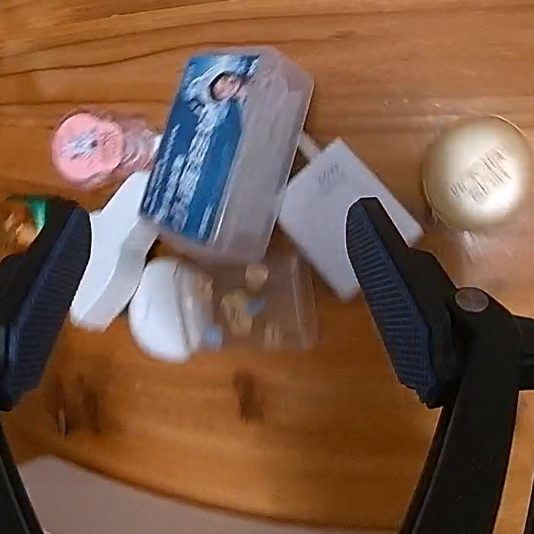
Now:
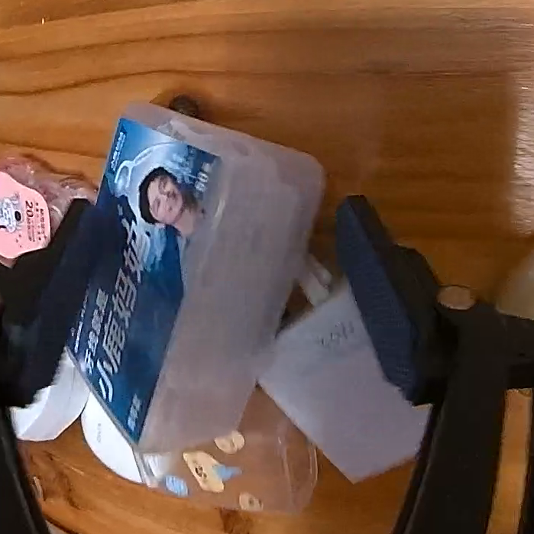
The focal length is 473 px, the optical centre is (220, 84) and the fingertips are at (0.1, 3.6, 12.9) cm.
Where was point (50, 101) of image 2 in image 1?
[118, 69]
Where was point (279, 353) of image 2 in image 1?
[291, 193]
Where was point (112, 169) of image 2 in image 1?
[185, 86]
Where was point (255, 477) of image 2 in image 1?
[276, 306]
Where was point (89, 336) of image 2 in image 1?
[164, 193]
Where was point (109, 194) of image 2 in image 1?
[182, 101]
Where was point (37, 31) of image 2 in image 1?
[108, 22]
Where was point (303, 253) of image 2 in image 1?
[302, 130]
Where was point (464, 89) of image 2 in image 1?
[398, 45]
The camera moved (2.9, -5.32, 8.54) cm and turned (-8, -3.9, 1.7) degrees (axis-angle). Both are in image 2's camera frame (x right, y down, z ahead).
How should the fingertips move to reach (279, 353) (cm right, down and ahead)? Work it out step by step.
Match in image 1: (291, 193)
Lens distortion: too large to triangulate
Depth by eye ≈ 11.0 cm
Right of the camera ≈ 1.6 cm
Down from the camera ≈ 7.1 cm
From the fingertips = (right, down, depth) - fingertips = (1.6, 7.1, 11.0) - (0.1, 3.6, 12.9) = (1.5, 3.5, -1.9) cm
Between the fingers? no
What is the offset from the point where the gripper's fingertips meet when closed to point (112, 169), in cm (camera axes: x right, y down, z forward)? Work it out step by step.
Match in image 1: (185, 86)
Lens distortion: small
Without the rotation = (185, 86) rotated by (8, 3.9, -1.7) degrees = (216, 20)
Disparity in y = 20 - 169 = -149 px
Pixels from centre = 20 - 84 = -64 px
Depth = (focal length · move down - pixels from centre · move ahead) / disparity = (473 · (-5.32) - (-64) · 8.54) / (-149) = (-2516.36 - (-546.56)) / (-149) = -1969.8 / (-149) = 13.2 cm
Right of the camera = (x - centre x) · depth / focal length = (112 - 220) · 13.2 / 473 = -3.0 cm
Down from the camera = (y - centre y) · depth / focal length = (169 - 84) · 13.2 / 473 = 2.4 cm
From the fingertips = (right, down, depth) - fingertips = (-3.0, 2.4, 13.2) - (0.1, 3.6, 12.9) = (-3.1, -1.2, 0.3) cm
Between the fingers? maybe
